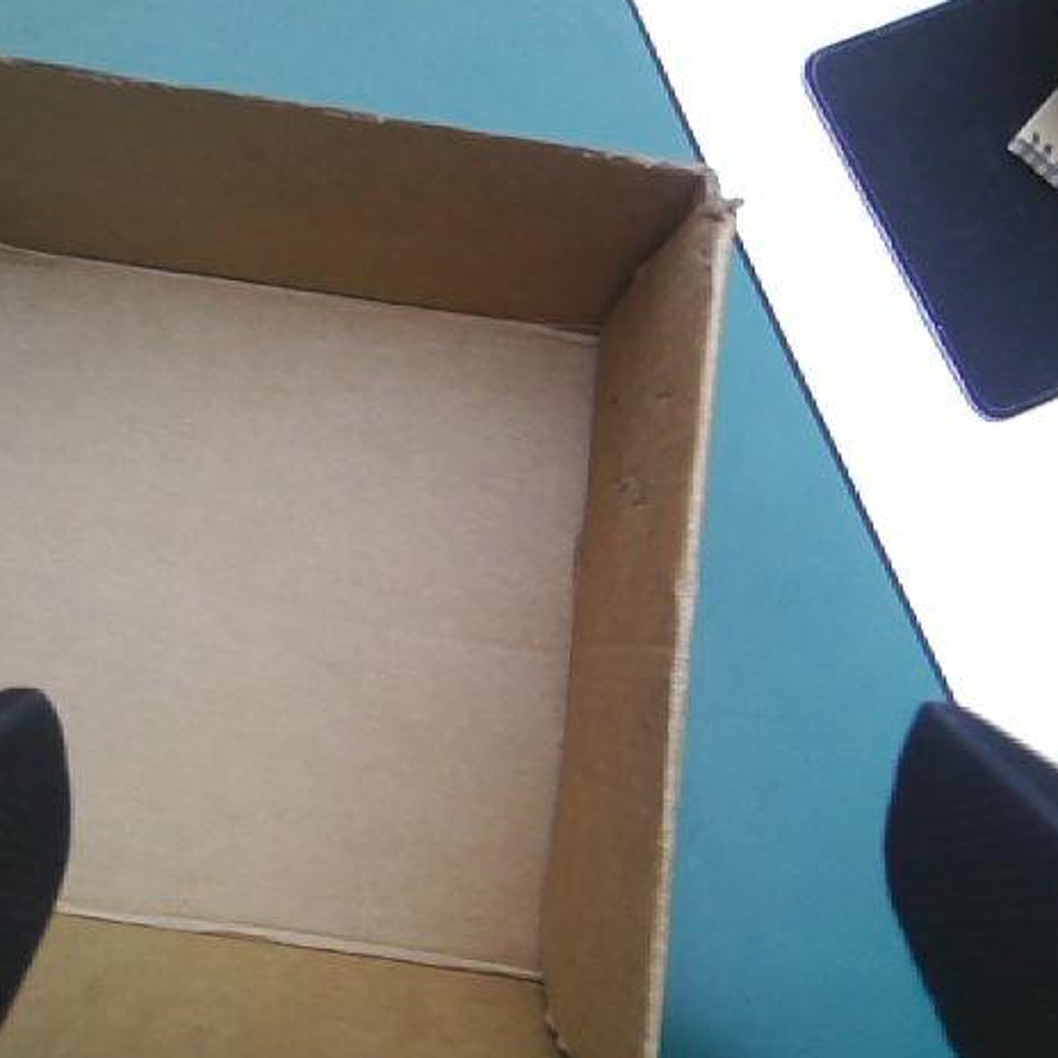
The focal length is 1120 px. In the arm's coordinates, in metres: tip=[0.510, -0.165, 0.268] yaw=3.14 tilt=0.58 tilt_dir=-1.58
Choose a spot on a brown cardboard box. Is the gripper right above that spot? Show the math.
Brown cardboard box: at (267, 429)
Where the gripper would land: (463, 742)
Error right in the image ≈ -0.061 m
Error up in the image ≈ 0.092 m
Image right, in the arm's axes = (cos(yaw), sin(yaw)) = (cos(3.14), sin(3.14)) = (-1.000, 0.002)
Image up, in the arm's axes = (-sin(yaw), cos(yaw)) = (-0.002, -1.000)
Move = error right × image right + error up × image up = -0.061 × (-1.000, 0.002) + 0.092 × (-0.002, -1.000) = (0.061, -0.092) m
New position = tip + move = (0.510, -0.165) + (0.061, -0.092) = (0.571, -0.257) m
Length of the move = √(0.061² + (-0.092)²) = 0.110 m
Lined up (within 0.02 m)? 0.110 ≥ 0.02, so no
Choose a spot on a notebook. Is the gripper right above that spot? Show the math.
Notebook: at (1031, 297)
Where the gripper would land: (463, 742)
Error right in the image ≈ 0.183 m
Error up in the image ≈ 0.145 m
Image right, in the arm's axes = (cos(yaw), sin(yaw)) = (cos(3.14), sin(3.14)) = (-1.000, 0.002)
Image up, in the arm's axes = (-sin(yaw), cos(yaw)) = (-0.002, -1.000)
Move = error right × image right + error up × image up = 0.183 × (-1.000, 0.002) + 0.145 × (-0.002, -1.000) = (-0.183, -0.145) m
New position = tip + move = (0.510, -0.165) + (-0.183, -0.145) = (0.327, -0.310) m
Length of the move = √((-0.183)² + (-0.145)²) = 0.233 m
Lined up (within 0.02 m)? 0.233 ≥ 0.02, so no
